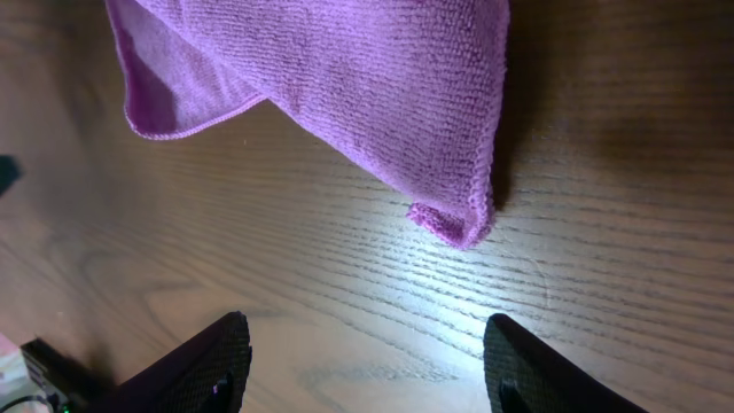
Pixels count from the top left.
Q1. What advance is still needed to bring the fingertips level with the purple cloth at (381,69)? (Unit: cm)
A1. 6.0

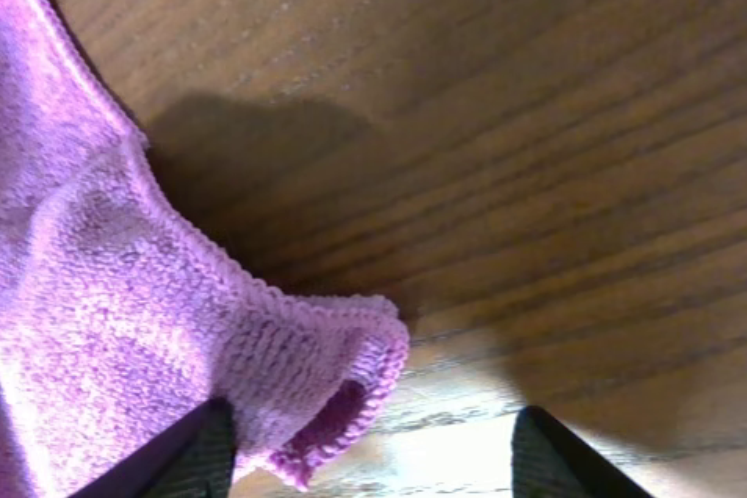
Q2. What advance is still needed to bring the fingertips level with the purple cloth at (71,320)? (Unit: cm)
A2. 2.0

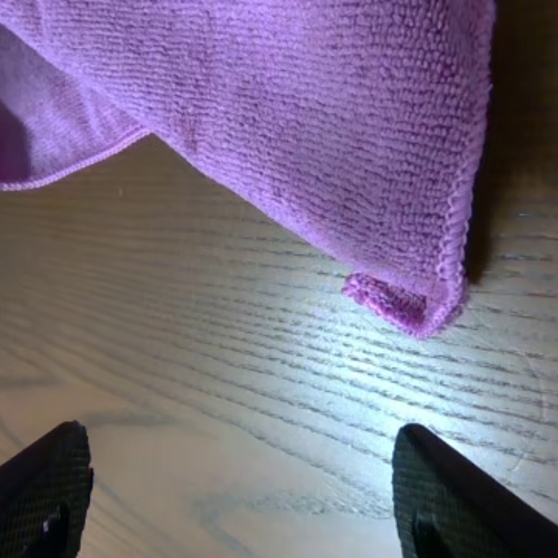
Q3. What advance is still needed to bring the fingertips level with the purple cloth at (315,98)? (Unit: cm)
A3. 6.9

